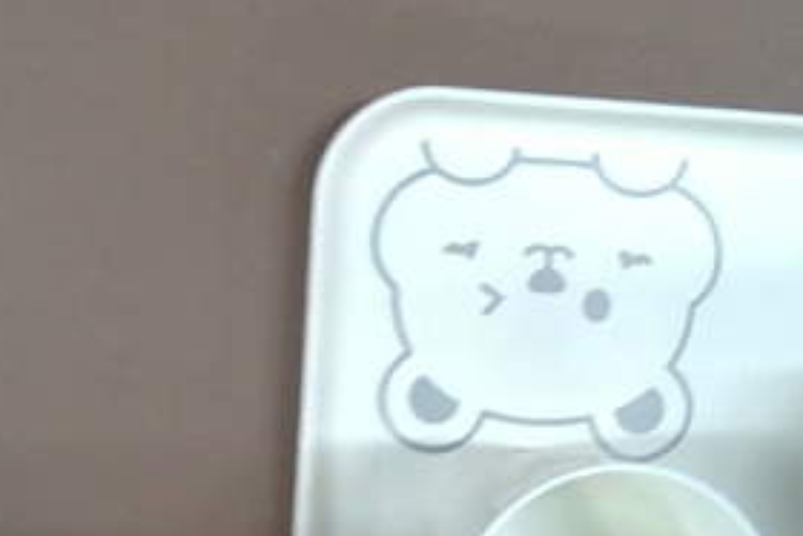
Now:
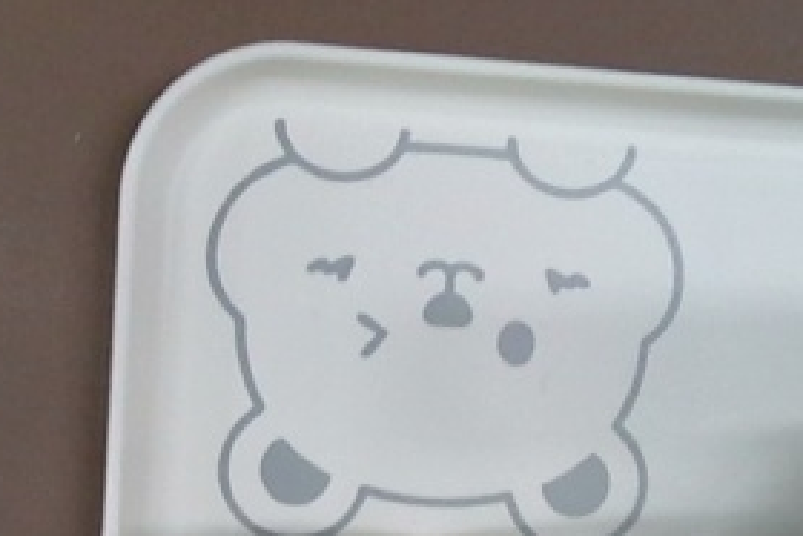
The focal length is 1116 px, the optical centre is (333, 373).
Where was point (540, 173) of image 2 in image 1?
[616, 179]
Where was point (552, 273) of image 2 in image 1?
[624, 253]
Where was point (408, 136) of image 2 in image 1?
[519, 152]
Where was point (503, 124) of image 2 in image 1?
[590, 143]
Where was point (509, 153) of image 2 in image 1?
[593, 164]
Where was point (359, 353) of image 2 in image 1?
[482, 313]
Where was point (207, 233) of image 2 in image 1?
[371, 225]
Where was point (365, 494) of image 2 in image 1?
[485, 416]
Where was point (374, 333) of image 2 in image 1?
[492, 298]
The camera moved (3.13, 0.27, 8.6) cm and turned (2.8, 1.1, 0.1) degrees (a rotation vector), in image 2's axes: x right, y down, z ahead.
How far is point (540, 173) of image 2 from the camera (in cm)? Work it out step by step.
In image 1: (616, 179)
Lens distortion: small
With the camera's turn undone = (616, 179) rotated by (-2.8, -1.1, -0.1) degrees = (591, 235)
Shift in y = 235 - 173 = 62 px
Pixels from centre = 235 - 373 = -138 px
Depth = (focal length * move down - pixels from centre * move ahead) / shift = (1116 * 0.27 - (-138) * 8.6) / 62 = (301.32 - (-1186.8)) / 62 = 1488.12 / 62 = 24.0 cm
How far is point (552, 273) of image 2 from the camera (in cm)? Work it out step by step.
In image 1: (624, 253)
Lens distortion: small
With the camera's turn undone = (624, 253) rotated by (-2.8, -1.1, -0.1) degrees = (600, 308)
Shift in x = 600 - 552 = 48 px
Pixels from centre = 600 - 333 = 267 px
Depth = (focal length * move right - pixels from centre * move ahead) / shift = (1116 * 3.13 - 267 * 8.6) / 48 = (3493.08 - 2296.2) / 48 = 1196.88 / 48 = 24.9 cm
